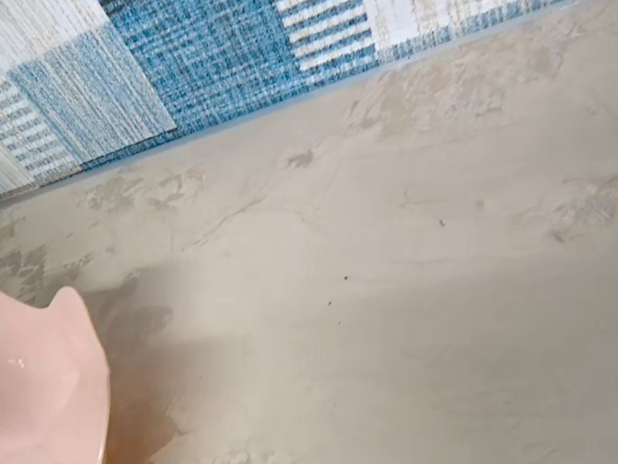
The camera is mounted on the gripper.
Prompt: Along the camera's viewing axis, how much farther is the surface at (476, 138) than the surface at (494, 350)?
A. 1.7 in
B. 1.2 in
C. 2.5 in
D. 3.6 in
Response: D

Prompt: Along the camera's viewing axis, how much farther is the surface at (171, 110) than the surface at (258, 432)?
A. 2.5 in
B. 9.2 in
C. 17.8 in
D. 4.8 in
Response: B

Prompt: Give the 3D distance separating the surface at (258, 432) and the surface at (171, 110).
A. 25.2 in
B. 13.4 in
Response: B

Prompt: Is the surface at (554, 355) or the surface at (477, 266) the nearer one?
A. the surface at (554, 355)
B. the surface at (477, 266)
Response: A

